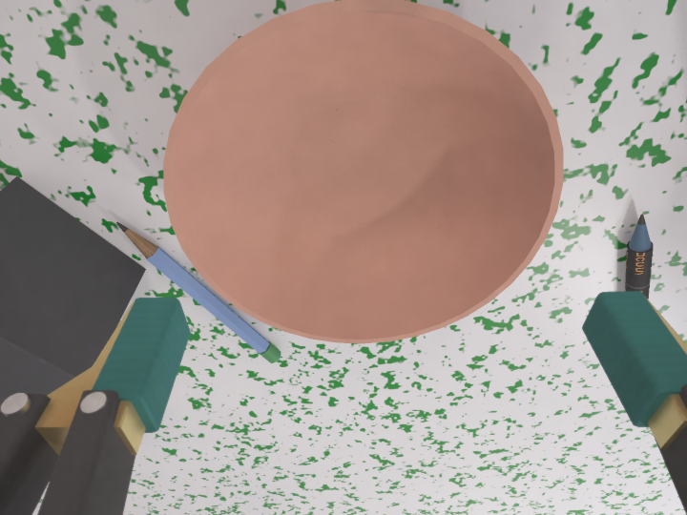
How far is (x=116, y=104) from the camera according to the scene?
0.615ft

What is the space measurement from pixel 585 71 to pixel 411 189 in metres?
0.082

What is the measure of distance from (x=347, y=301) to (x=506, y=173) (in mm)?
93

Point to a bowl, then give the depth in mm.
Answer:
(364, 171), 203 mm

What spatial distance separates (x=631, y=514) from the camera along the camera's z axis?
0.444 meters

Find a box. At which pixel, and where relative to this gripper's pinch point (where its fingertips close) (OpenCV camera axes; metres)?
(54, 293), offset (-0.134, 0.001, 0.079)

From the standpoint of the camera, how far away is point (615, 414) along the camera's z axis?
0.333 meters

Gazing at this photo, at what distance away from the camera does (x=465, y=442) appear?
35.8 cm

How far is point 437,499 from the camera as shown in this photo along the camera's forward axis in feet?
1.381

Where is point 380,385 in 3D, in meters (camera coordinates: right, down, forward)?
(0.025, 0.087, 0.310)

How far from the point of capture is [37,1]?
16.4 centimetres

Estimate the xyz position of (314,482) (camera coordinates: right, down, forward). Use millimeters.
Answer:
(-25, 196, 399)

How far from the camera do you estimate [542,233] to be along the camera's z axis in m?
0.177

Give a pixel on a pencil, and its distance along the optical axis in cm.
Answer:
[202, 295], 24.5 cm

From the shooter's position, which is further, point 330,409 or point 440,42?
point 330,409

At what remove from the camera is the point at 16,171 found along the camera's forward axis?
20.7 cm

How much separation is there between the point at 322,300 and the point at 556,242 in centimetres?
12.3

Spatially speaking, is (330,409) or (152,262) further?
(330,409)

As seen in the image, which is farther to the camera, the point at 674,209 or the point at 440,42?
the point at 674,209

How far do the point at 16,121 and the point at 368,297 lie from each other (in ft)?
0.562
